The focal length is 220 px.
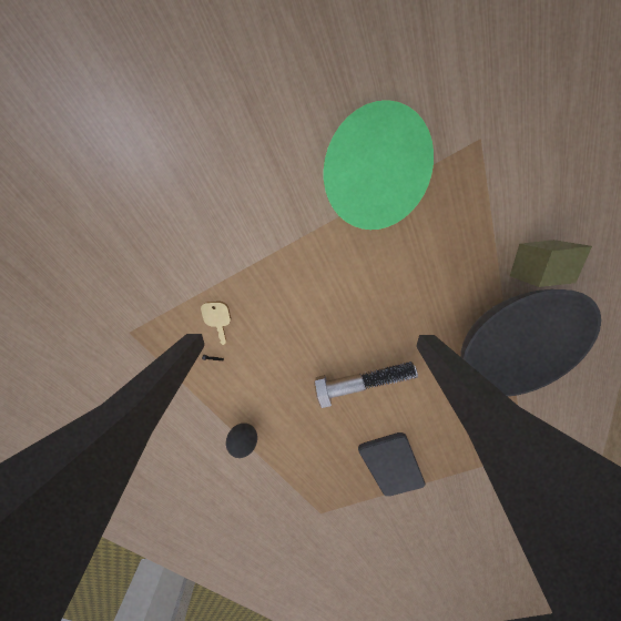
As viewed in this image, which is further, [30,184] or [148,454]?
[148,454]

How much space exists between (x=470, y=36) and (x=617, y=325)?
13.00 inches

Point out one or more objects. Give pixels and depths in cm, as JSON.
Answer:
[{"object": "ball", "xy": [241, 440], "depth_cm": 27.6}, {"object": "coaster", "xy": [378, 164], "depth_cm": 17.5}, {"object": "bolt", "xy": [213, 358], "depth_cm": 25.3}, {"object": "block", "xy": [549, 262], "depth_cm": 18.6}, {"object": "bowl", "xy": [532, 338], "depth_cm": 25.4}, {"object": "key", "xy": [216, 316], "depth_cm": 23.0}]

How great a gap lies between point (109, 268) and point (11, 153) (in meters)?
0.096

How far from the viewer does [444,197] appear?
0.191m

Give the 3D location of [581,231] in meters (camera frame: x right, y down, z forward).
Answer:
(0.249, -0.073, 0.207)

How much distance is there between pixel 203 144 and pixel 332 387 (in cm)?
25.2

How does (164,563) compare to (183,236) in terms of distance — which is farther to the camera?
(164,563)

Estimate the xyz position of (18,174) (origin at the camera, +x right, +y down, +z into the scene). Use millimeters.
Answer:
(-227, -106, 175)

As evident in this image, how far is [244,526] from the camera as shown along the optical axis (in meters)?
0.441

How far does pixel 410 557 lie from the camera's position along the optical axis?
0.535 m

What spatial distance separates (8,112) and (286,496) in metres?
0.551

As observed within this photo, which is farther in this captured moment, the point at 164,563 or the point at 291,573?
the point at 291,573

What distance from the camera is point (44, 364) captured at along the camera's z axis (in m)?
0.255

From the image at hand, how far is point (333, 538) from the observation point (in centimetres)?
47.7

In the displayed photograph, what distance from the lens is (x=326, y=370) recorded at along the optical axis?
272 mm

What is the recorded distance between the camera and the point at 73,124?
0.162m

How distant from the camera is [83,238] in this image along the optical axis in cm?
19.7
